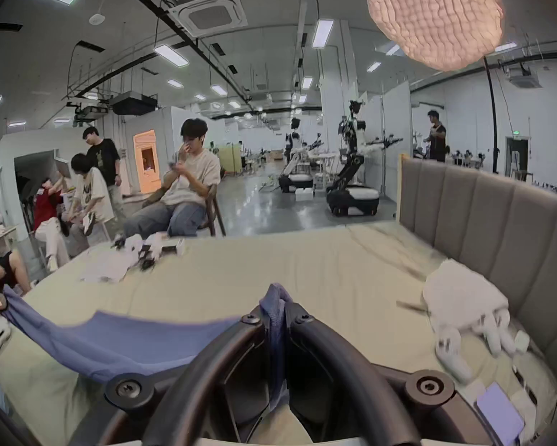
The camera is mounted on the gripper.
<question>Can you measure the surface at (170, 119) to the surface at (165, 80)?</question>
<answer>179 cm</answer>
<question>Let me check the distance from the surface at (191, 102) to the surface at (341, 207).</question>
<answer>739 cm</answer>
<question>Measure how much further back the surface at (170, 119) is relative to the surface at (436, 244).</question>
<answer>523 cm</answer>
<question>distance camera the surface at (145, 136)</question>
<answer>598 cm</answer>
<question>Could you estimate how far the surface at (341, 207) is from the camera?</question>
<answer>253 cm</answer>
